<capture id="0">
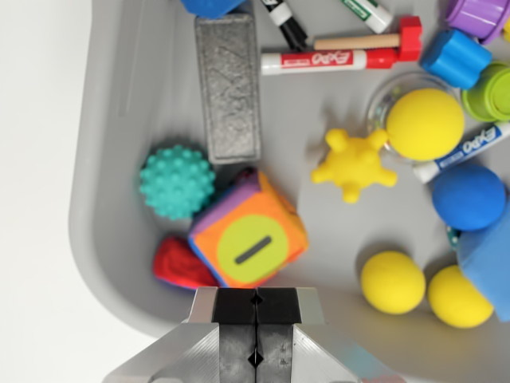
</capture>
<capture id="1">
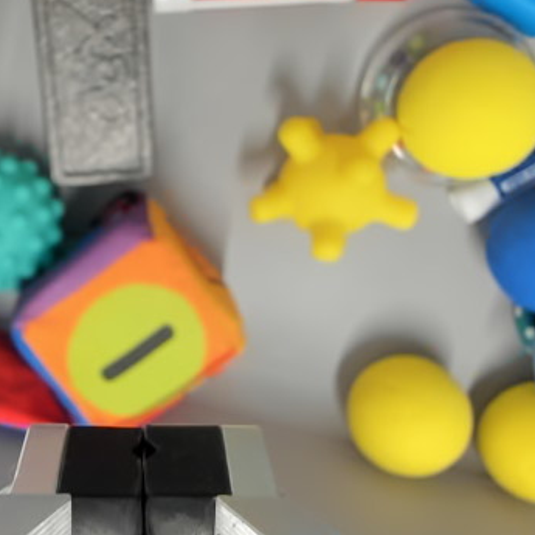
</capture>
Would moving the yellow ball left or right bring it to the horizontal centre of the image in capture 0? Left.
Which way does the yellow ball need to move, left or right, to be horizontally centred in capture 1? Left.
